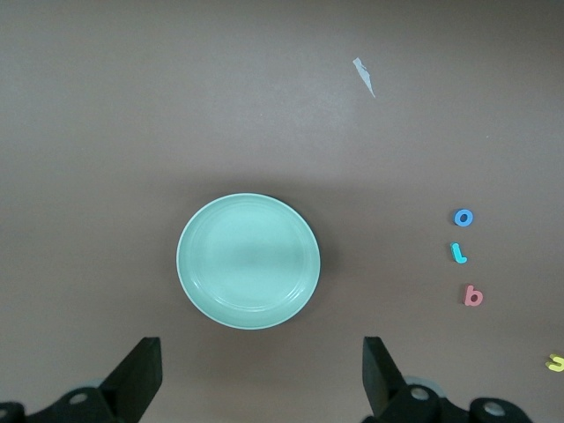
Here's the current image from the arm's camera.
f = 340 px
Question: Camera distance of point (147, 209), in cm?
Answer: Point (147, 209) sits about 48.5cm away.

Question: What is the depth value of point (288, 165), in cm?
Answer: About 46.8cm from the camera.

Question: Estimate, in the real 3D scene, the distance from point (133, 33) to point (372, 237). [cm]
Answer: The distance is about 41.9cm.

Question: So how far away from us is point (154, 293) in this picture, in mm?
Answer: Its depth is about 511mm.

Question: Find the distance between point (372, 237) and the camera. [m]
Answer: Estimated at 0.485m.

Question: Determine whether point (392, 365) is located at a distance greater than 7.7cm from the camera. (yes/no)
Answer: Yes

